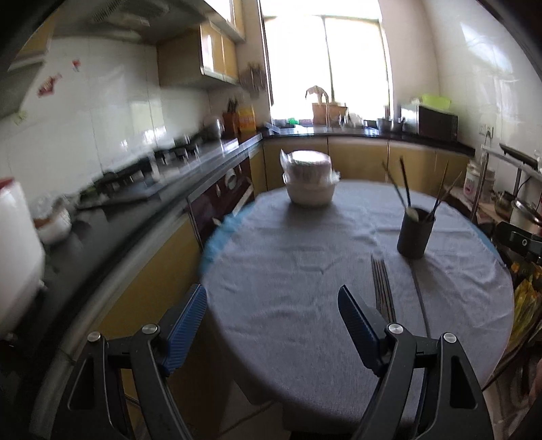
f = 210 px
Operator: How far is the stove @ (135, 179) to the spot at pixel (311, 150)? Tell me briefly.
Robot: About 104.9 centimetres apart.
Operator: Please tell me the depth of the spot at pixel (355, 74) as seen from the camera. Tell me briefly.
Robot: About 136.2 centimetres.
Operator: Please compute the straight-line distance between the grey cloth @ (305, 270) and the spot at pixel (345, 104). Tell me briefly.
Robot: I get 177.4 centimetres.
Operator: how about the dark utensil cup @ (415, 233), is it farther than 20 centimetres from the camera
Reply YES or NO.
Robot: YES
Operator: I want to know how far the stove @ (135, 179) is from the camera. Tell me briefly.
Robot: I'd estimate 55.5 centimetres.
